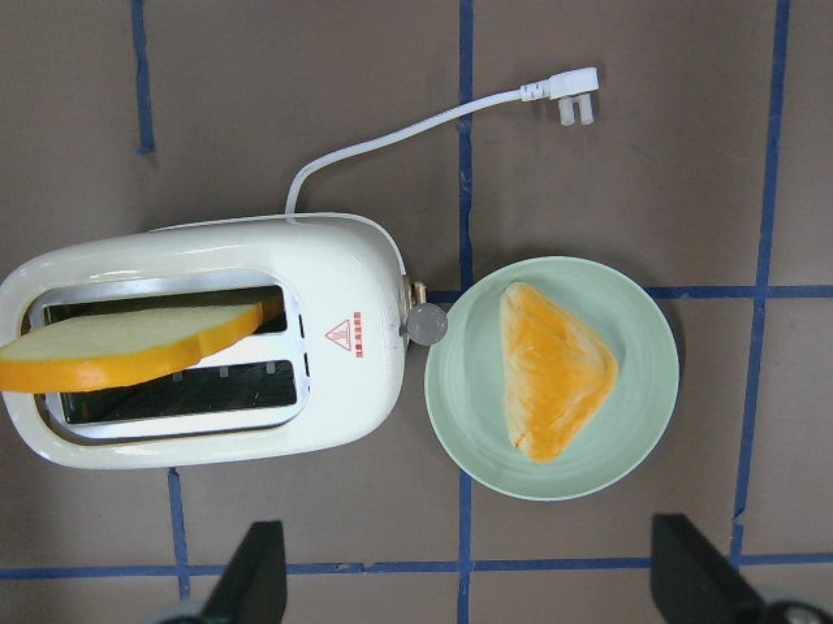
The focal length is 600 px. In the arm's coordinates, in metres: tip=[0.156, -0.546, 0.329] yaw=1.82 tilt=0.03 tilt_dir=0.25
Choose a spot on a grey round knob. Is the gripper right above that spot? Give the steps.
Grey round knob: pixel (426, 325)
Where the gripper would land: (435, 336)
Error right in the image ≈ -0.008 m
Error up in the image ≈ 0.028 m
Image right, in the arm's axes = (cos(yaw), sin(yaw)) = (cos(1.82), sin(1.82)) = (-0.247, 0.969)
Image up, in the arm's axes = (-sin(yaw), cos(yaw)) = (-0.969, -0.247)
Move = error right · image right + error up · image up = -0.008 · (-0.247, 0.969) + 0.028 · (-0.969, -0.247) = (-0.025, -0.015) m
New position = tip + move = (0.156, -0.546) + (-0.025, -0.015) = (0.131, -0.561) m
Distance to move = √((-0.025)² + (-0.015)²) = 0.029 m
Lined up (within 0.02 m)? 0.029 ≥ 0.02, so no
